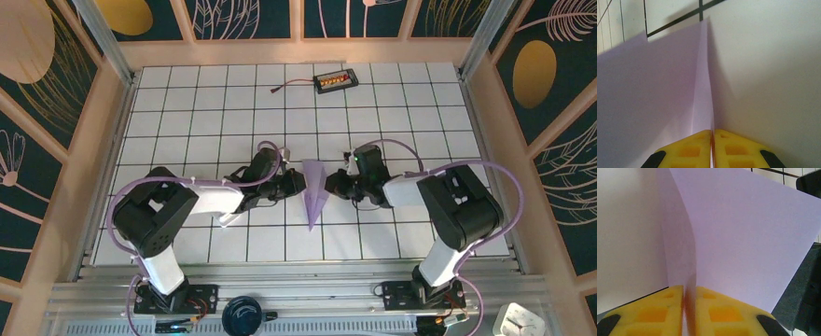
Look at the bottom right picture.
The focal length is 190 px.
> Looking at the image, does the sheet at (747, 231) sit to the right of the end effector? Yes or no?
yes
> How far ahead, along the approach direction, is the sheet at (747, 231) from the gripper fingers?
Roughly 38mm ahead of the tips.
